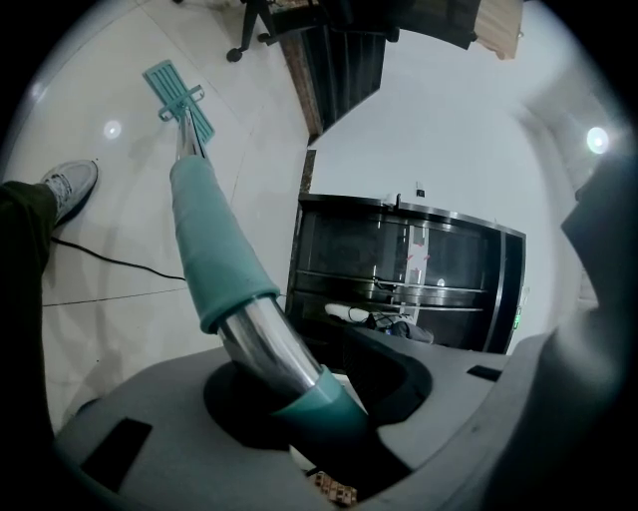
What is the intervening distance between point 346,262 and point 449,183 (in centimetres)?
153.6

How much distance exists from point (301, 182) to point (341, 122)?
944 mm

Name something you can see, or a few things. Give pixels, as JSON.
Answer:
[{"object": "dark glass-fronted cabinet", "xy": [399, 280]}]

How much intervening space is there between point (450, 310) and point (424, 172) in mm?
1629

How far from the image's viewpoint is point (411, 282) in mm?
1468

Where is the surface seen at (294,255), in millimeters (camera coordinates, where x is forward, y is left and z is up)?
(1540, 262, -7)

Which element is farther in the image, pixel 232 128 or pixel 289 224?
pixel 289 224

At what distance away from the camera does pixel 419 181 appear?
136.5cm

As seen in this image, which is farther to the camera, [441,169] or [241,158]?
[441,169]

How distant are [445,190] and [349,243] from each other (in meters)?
1.276

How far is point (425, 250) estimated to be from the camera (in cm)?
146.0

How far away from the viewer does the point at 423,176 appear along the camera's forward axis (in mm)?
1359

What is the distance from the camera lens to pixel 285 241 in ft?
4.416

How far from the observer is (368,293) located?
1.507 m

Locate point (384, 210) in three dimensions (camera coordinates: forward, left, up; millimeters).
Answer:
(1450, -665, 468)

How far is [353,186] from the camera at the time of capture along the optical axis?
1446 mm

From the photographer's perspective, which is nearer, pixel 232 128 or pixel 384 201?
pixel 232 128

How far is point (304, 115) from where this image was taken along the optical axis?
4.116 ft
